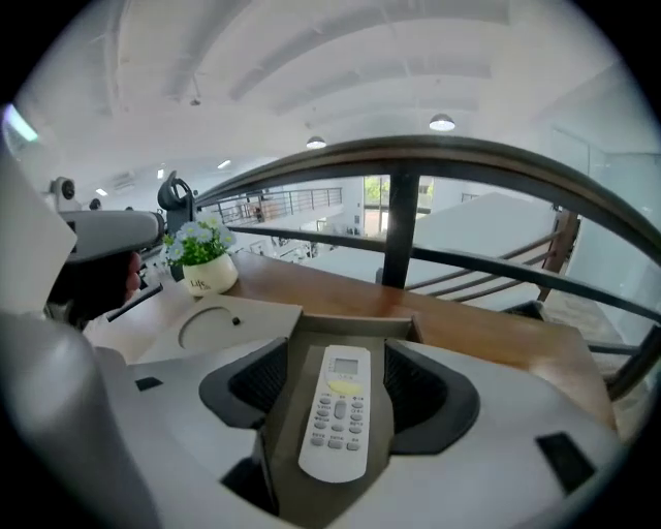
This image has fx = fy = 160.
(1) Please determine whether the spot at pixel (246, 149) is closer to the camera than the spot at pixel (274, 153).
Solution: Yes
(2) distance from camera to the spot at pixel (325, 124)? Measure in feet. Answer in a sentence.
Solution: Along the camera's viewing axis, the spot at pixel (325, 124) is 14.4 feet out.
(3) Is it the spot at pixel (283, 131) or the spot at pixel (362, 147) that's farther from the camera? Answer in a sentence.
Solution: Of the spot at pixel (283, 131) and the spot at pixel (362, 147), the more distant from the viewpoint is the spot at pixel (283, 131).
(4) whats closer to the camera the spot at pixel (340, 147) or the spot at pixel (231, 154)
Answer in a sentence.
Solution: Of the spot at pixel (340, 147) and the spot at pixel (231, 154), the camera is closer to the spot at pixel (340, 147).
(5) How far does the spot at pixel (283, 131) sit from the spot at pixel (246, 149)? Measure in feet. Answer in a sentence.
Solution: The direct distance between the spot at pixel (246, 149) and the spot at pixel (283, 131) works out to 4.4 feet.
